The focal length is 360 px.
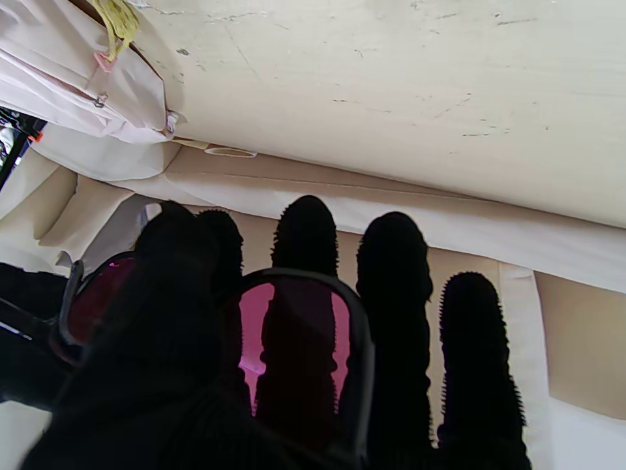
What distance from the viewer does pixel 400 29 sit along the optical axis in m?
0.233

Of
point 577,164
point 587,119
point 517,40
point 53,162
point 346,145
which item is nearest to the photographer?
point 517,40

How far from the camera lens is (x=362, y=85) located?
0.310 metres

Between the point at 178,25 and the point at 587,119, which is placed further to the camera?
the point at 178,25

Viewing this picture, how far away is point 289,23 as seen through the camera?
269mm

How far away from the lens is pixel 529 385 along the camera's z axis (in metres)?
0.331

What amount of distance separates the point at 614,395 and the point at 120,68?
22.85 inches

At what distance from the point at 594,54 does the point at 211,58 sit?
1.050 feet

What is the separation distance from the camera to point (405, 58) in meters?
0.257

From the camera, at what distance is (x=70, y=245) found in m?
0.785

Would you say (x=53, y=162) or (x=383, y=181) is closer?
(x=383, y=181)

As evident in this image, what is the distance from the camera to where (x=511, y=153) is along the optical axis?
0.321m

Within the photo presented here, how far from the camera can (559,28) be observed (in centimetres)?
18.9

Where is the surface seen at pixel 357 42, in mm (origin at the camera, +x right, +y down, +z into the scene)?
(32, -139, 259)

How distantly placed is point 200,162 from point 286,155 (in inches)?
8.53

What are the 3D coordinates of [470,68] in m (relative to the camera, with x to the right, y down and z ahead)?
(0.106, -0.111, 0.243)

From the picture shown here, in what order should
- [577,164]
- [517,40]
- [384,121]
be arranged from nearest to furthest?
[517,40] → [577,164] → [384,121]

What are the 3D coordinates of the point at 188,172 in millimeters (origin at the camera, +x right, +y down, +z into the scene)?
(-243, -122, 692)

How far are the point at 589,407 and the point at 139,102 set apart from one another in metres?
0.568

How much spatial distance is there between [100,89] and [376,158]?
0.314m

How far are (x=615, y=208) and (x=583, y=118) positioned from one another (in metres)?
0.148

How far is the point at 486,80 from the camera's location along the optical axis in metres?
0.248

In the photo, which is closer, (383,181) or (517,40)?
(517,40)
